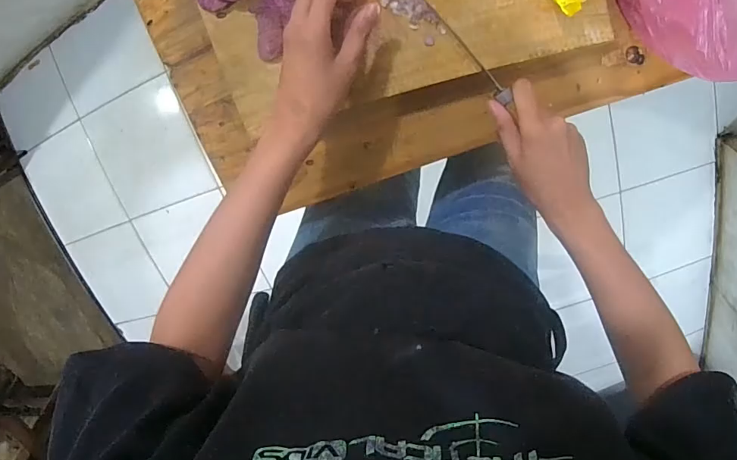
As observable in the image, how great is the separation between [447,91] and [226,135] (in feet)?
0.84

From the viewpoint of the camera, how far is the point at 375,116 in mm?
496

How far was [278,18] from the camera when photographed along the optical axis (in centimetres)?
40.7

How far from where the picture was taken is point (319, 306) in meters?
0.42

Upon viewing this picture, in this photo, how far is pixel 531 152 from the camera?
1.307 ft

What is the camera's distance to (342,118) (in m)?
0.50

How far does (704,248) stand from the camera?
140.6 centimetres

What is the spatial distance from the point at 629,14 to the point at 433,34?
0.22m

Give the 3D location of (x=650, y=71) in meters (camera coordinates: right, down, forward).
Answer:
(0.323, -0.179, 0.441)

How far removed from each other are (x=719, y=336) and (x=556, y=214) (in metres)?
1.60

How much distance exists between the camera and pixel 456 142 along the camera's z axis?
0.52 m

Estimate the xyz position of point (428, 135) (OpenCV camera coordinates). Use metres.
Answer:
(0.066, -0.106, 0.511)

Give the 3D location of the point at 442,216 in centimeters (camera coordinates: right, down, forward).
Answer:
(10.1, -1.8, 62.9)

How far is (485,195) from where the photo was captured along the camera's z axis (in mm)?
603

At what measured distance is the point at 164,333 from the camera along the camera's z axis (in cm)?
35.6
